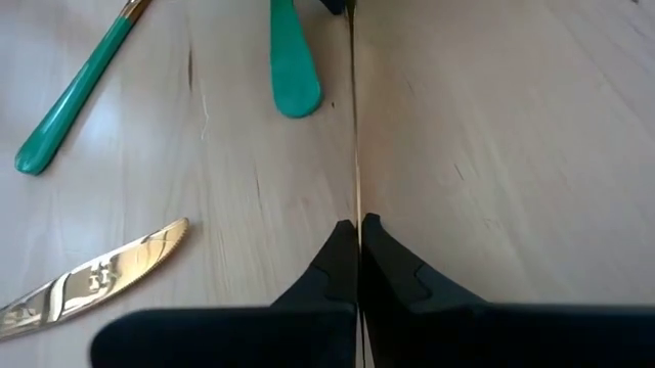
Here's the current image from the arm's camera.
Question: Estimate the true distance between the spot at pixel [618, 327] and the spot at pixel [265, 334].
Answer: I'd say 4cm.

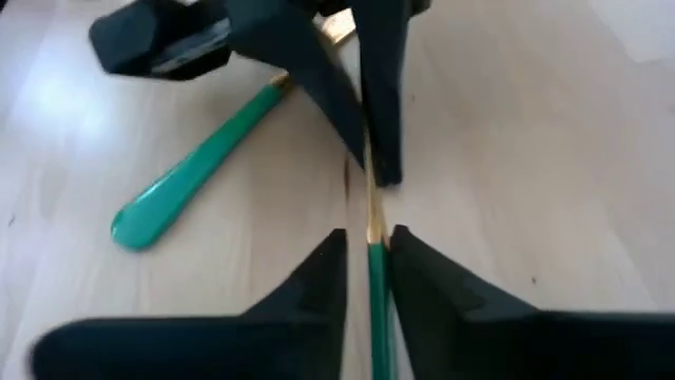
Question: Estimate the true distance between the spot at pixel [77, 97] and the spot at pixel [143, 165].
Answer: I'd say 7cm.

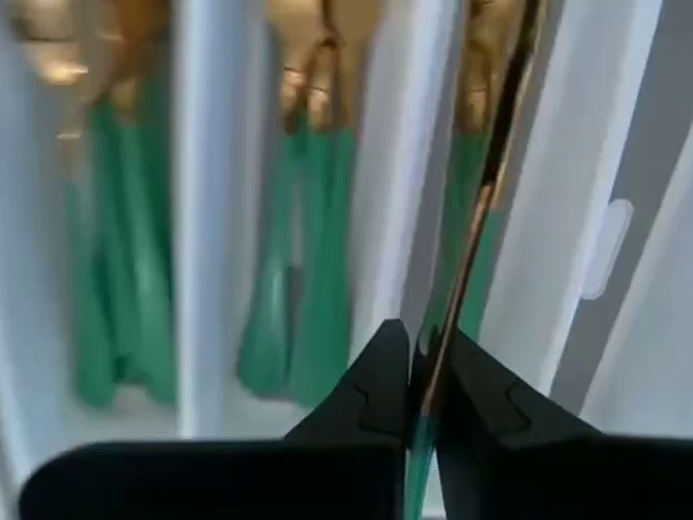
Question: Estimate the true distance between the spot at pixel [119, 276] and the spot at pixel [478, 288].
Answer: I'd say 13cm.

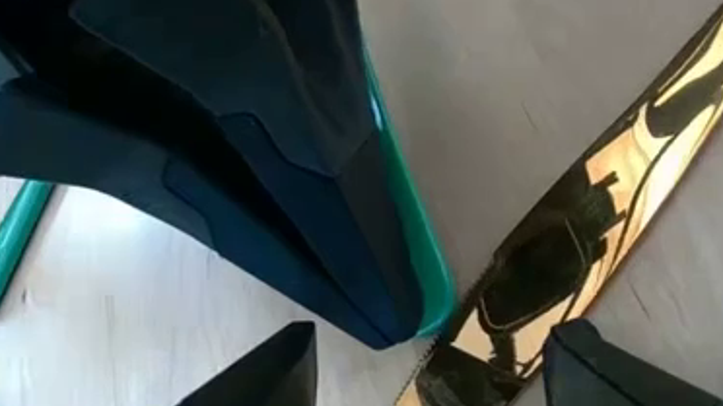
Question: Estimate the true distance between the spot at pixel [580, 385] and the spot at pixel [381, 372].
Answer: I'd say 5cm.

